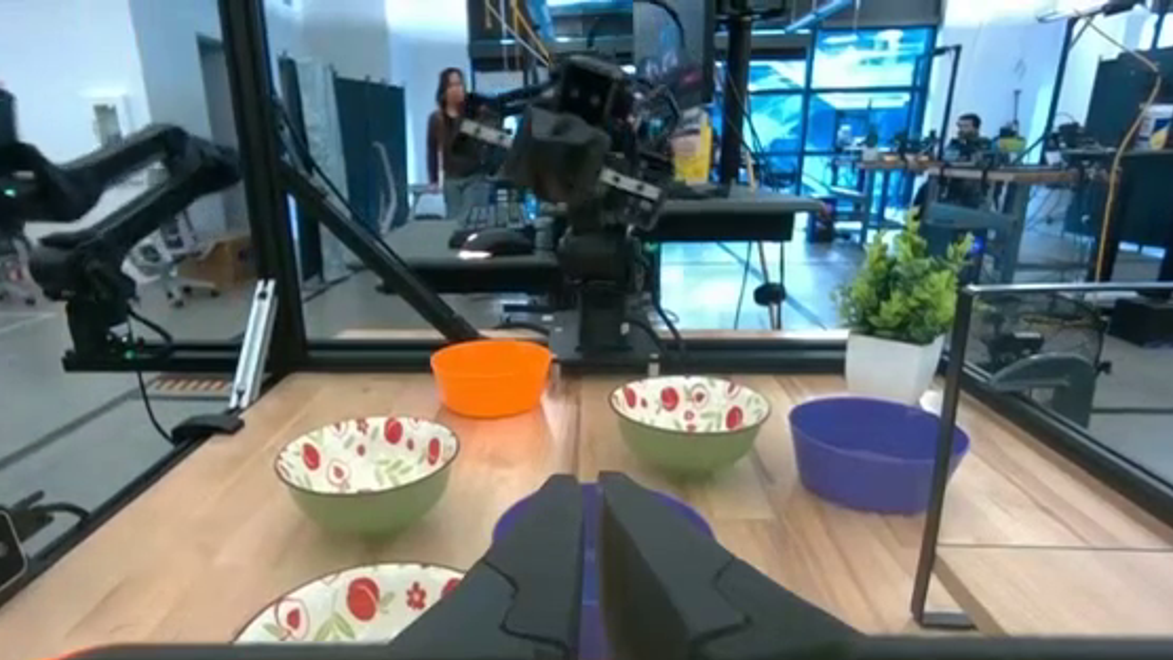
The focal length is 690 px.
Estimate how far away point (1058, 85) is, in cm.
365.9
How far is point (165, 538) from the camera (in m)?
0.451
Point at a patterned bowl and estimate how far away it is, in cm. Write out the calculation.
Position in the image: (366, 471)
Edges: (281, 476), (448, 476)
Size in pixels = 448 - 281 = 167 px
Actual size: about 10.8 cm
Depth = focal length * actual size / size in pixels = 690 * 10.8 / 167 = 44.6 cm
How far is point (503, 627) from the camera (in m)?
0.060
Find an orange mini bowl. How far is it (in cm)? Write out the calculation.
Position in the image: (505, 389)
Edges: (437, 378), (547, 378)
Size in pixels = 547 - 437 = 110 px
Actual size: about 10.1 cm
Depth = focal length * actual size / size in pixels = 690 * 10.1 / 110 = 63.4 cm
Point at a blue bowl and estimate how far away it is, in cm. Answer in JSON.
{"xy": [872, 481], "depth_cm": 45.2}
